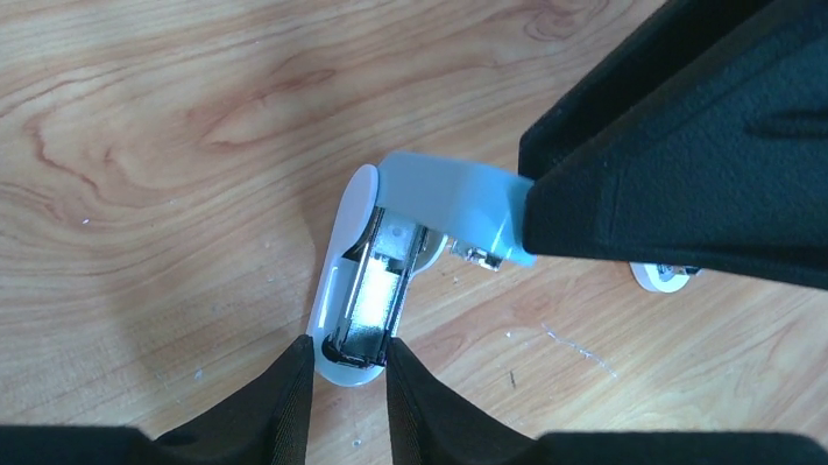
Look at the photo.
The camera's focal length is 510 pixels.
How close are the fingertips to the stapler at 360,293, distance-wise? My estimate: 17 millimeters.
